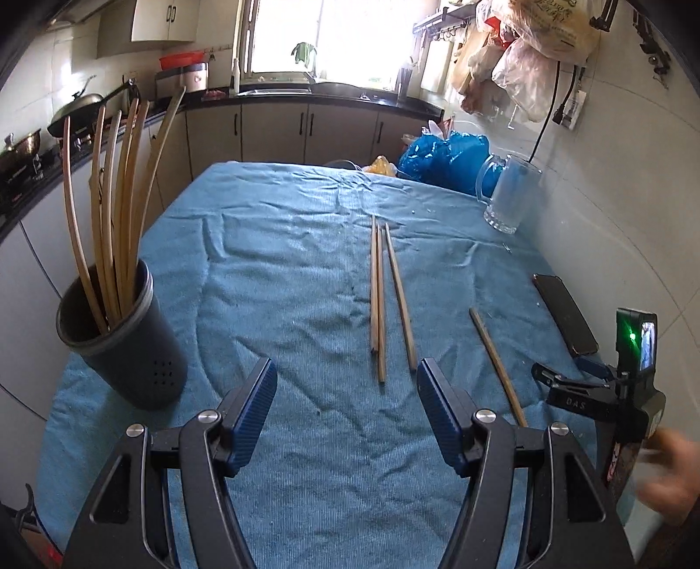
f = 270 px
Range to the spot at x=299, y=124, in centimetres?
About 121.3 centimetres.
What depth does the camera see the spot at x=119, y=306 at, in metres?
About 0.141 metres.
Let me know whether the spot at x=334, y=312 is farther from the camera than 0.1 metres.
Yes.
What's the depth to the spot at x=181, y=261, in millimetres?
About 285 millimetres.
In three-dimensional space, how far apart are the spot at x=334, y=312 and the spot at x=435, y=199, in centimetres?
About 37.4 centimetres.
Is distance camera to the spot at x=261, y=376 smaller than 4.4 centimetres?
No.
